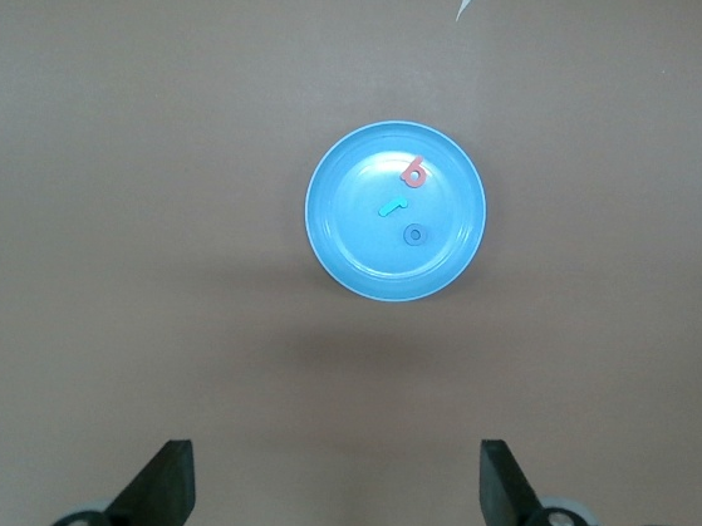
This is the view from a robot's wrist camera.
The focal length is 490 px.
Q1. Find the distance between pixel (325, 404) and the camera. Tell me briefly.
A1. It's 597 mm away.

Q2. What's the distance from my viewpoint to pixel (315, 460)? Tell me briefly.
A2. 609 mm or so.

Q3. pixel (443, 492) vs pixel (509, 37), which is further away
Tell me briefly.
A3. pixel (443, 492)

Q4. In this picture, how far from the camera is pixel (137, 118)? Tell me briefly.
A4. Pixel (137, 118) sits about 549 mm away.

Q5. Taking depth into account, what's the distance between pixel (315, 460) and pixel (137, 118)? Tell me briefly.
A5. It's about 456 mm.

